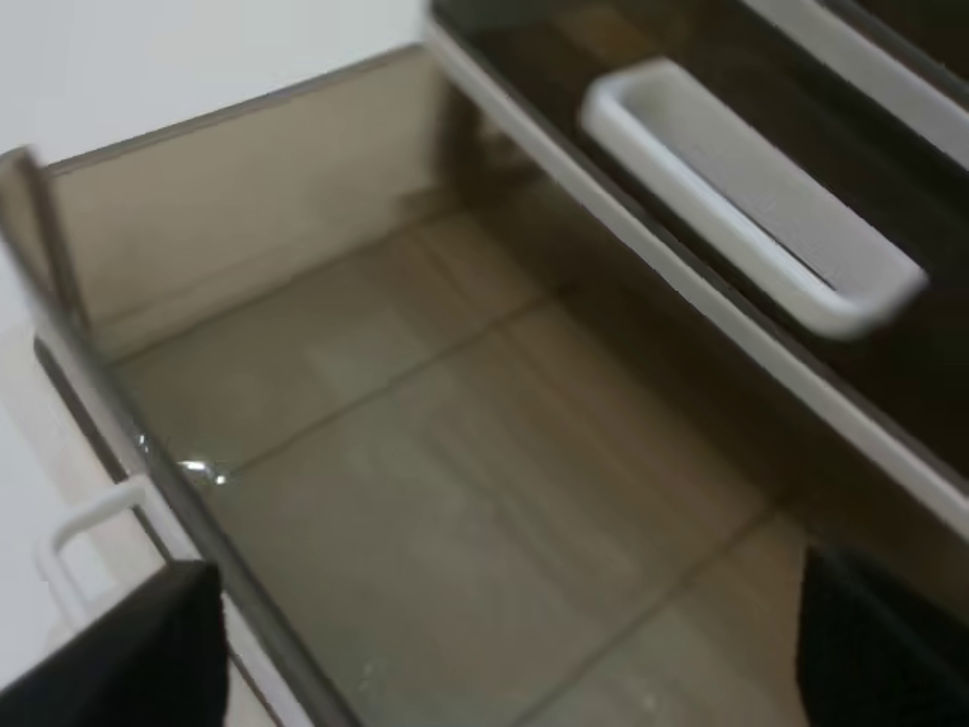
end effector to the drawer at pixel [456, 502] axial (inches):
8.2
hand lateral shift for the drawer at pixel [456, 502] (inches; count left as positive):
0.5
